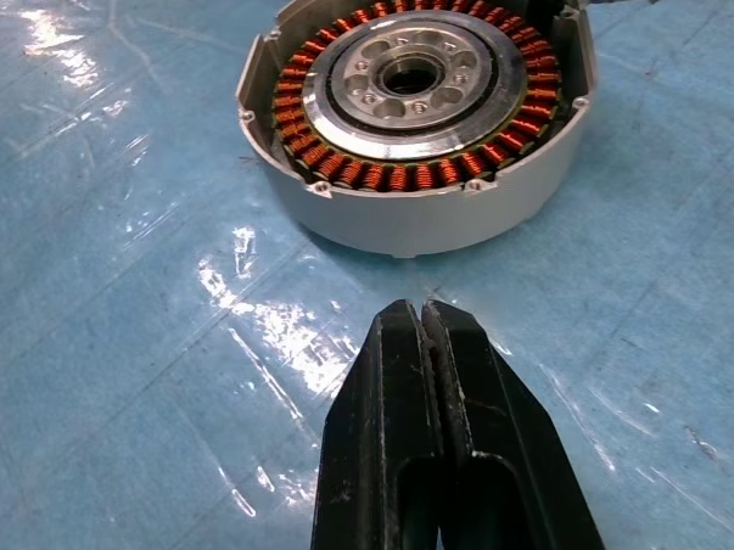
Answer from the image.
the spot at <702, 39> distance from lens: 0.16 m.
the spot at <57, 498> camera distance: 0.12 m.
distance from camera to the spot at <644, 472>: 0.10 m.
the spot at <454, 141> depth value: 0.12 m.
